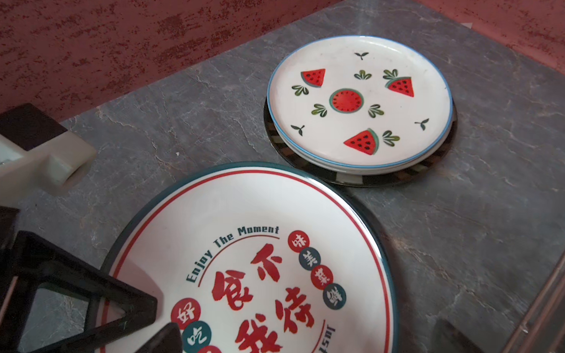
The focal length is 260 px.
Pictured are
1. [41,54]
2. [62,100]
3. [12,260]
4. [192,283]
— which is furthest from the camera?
[62,100]

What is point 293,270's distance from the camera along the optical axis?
217 mm

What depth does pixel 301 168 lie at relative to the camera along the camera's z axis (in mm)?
266

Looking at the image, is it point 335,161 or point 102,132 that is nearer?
point 335,161

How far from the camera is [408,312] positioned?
0.665 feet

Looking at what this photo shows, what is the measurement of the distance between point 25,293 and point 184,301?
0.094 metres

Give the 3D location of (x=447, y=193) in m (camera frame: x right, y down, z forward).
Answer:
(0.173, 0.017, 0.258)

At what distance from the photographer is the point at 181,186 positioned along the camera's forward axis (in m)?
0.236

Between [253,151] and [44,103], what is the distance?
1.110 ft

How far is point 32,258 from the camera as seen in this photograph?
13.5 cm

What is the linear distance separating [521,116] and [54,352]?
46.4 cm

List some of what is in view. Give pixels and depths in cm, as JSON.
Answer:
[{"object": "dark-rimmed plate", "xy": [355, 179], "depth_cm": 25.0}]

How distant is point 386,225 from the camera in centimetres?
24.7

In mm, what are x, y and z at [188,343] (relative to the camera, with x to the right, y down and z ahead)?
(-68, 116, 190)

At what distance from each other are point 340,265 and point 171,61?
438 mm

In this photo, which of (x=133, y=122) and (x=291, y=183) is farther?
(x=133, y=122)

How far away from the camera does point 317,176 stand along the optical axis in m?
0.257

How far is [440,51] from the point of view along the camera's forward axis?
390 mm
